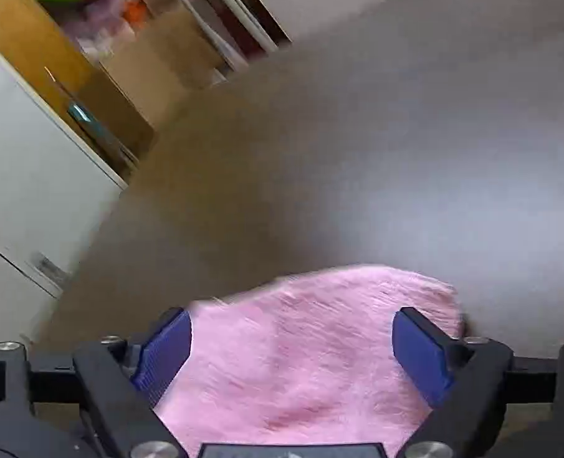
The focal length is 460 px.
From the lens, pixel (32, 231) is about 112.8 centimetres away.
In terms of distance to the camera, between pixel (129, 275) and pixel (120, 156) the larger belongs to pixel (120, 156).
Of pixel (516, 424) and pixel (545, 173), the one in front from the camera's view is pixel (516, 424).
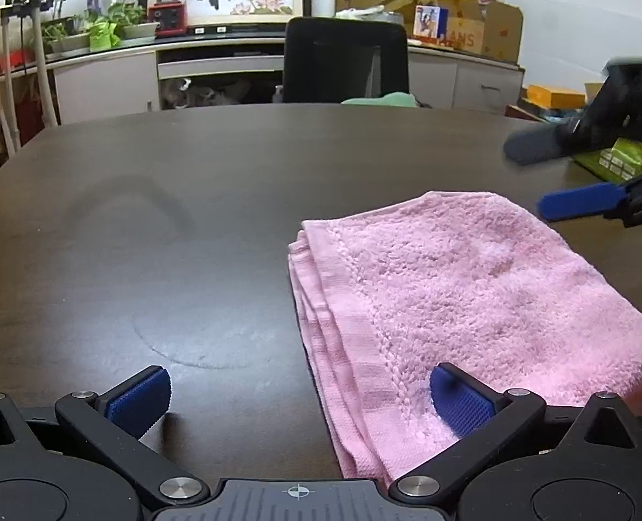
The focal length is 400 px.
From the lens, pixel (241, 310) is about 19.7 centimetres away.
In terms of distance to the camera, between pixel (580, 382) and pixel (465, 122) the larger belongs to pixel (465, 122).
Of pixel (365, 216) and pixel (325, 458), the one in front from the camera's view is pixel (325, 458).
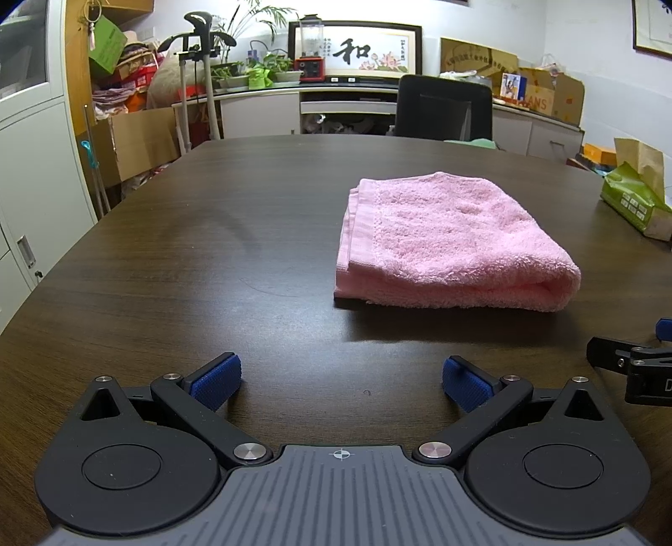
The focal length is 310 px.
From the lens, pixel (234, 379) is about 13.2 centimetres away.
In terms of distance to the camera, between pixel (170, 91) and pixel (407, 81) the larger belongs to pixel (170, 91).
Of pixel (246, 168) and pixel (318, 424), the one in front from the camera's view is pixel (318, 424).
